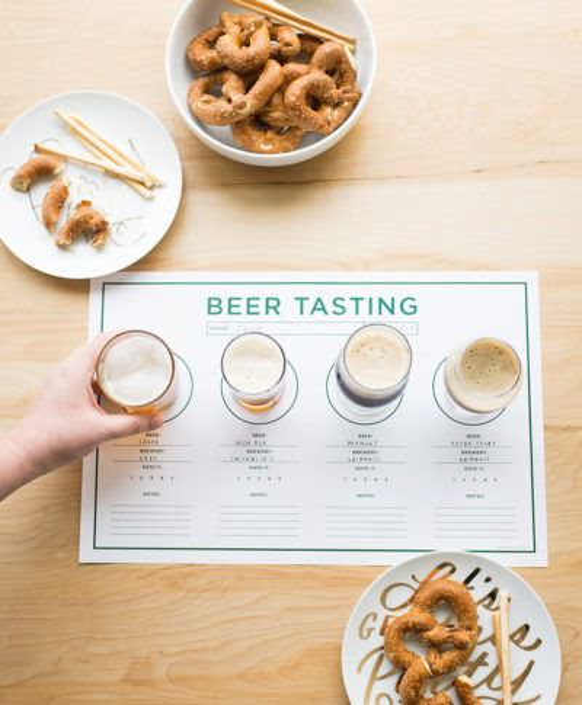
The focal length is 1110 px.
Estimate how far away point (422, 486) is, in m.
1.019
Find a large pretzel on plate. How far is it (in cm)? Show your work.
Location: (445, 633)
Endpoints: (443, 579), (453, 669)
Span in pixels = sqrt((453 - 443)^2 + (669 - 579)^2) = 91 px
Physical span ≈ 7.9 cm
Depth = focal length * physical span / span in pixels = 1110 * 7.9 / 91 = 96.4 cm
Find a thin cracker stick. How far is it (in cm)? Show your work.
Location: (92, 163)
Endpoints: (35, 146), (146, 179)
Span in pixels = sqrt((146 - 35)^2 + (179 - 146)^2) = 116 px
Physical span ≈ 10.9 cm
Depth = focal length * physical span / span in pixels = 1110 * 10.9 / 116 = 104.3 cm
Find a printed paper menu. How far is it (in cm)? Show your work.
Location: (316, 433)
Endpoints: (85, 464), (539, 416)
Span in pixels = sqrt((539 - 85)^2 + (464 - 416)^2) = 457 px
Physical span ≈ 42.2 cm
Depth = focal length * physical span / span in pixels = 1110 * 42.2 / 457 = 102.5 cm
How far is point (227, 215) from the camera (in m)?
1.056
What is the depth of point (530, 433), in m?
1.024
